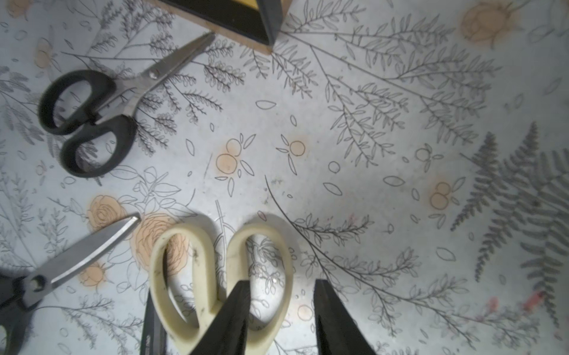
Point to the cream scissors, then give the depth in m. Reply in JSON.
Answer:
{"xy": [158, 276], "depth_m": 0.124}

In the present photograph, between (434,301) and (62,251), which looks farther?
(62,251)

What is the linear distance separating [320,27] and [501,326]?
0.174 meters

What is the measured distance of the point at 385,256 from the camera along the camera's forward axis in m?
0.109

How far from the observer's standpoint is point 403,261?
4.24 inches

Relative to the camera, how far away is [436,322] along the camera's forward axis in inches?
4.23

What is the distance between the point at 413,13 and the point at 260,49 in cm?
7.9

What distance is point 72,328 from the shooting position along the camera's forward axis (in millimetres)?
138

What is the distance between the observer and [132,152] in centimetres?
12.4

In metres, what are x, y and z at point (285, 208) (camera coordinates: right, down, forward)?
(0.002, 0.017, 0.114)

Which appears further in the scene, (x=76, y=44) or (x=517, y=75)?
(x=76, y=44)

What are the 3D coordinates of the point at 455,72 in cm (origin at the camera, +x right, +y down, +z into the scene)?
(8.7, -4.9, 9.9)

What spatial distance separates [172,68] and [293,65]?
0.070 m

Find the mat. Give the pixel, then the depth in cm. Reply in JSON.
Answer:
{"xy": [338, 153], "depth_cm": 10.9}

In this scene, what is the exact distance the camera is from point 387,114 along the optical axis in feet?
0.342

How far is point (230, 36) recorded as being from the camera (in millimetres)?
110

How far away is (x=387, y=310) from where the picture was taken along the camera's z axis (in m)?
0.110

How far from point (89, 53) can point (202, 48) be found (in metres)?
0.076
